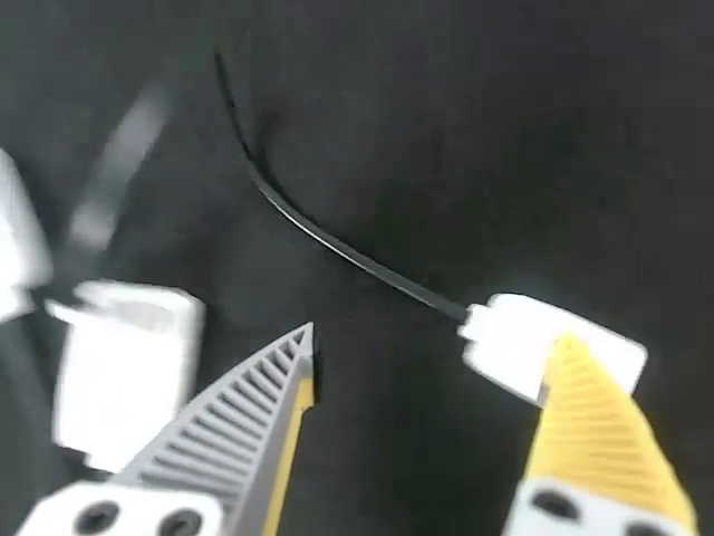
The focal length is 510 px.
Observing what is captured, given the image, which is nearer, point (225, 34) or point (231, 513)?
point (231, 513)

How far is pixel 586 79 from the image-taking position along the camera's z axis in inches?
7.02

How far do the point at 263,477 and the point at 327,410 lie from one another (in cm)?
8.4

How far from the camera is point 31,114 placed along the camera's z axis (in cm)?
15.9

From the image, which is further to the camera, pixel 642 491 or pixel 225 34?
pixel 225 34

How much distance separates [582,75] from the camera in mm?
178

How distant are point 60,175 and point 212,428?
0.359ft

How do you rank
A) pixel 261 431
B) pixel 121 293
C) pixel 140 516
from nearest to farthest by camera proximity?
pixel 140 516, pixel 261 431, pixel 121 293

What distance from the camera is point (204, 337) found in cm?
16.4

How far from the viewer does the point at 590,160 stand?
17.9cm

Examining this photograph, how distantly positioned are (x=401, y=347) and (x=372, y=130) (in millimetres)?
74

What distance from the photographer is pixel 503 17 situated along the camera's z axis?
175 mm

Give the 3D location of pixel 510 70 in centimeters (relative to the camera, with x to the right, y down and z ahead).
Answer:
(5.7, -6.5, 17.5)

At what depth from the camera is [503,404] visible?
0.577ft

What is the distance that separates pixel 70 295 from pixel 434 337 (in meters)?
0.118

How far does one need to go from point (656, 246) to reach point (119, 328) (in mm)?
182

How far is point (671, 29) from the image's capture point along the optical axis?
0.182 metres

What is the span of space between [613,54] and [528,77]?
0.107 ft

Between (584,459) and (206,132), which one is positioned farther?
(206,132)

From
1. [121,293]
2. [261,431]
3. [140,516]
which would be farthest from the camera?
[121,293]

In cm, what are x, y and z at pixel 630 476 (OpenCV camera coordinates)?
(4.4, 3.3, 7.9)

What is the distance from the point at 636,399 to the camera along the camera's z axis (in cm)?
18.2

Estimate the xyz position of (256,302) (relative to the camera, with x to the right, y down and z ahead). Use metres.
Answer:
(-0.029, 0.013, 0.166)
